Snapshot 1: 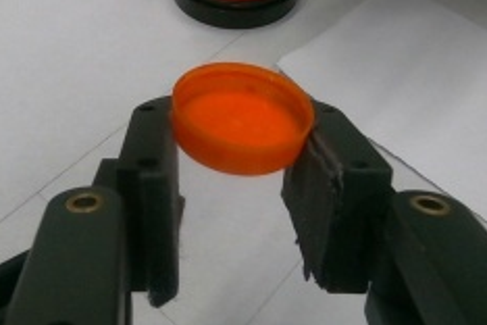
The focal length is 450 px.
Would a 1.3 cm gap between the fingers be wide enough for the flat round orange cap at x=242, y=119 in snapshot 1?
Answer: no
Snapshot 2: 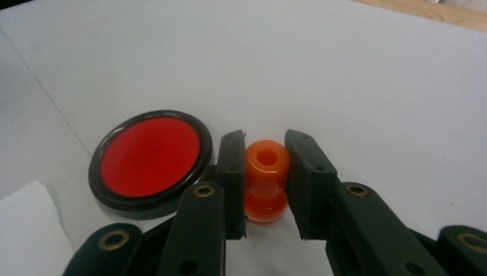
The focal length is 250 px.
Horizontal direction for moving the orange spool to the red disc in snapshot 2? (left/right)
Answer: left
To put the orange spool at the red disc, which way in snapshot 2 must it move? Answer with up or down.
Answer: up
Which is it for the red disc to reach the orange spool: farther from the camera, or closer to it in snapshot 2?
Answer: closer
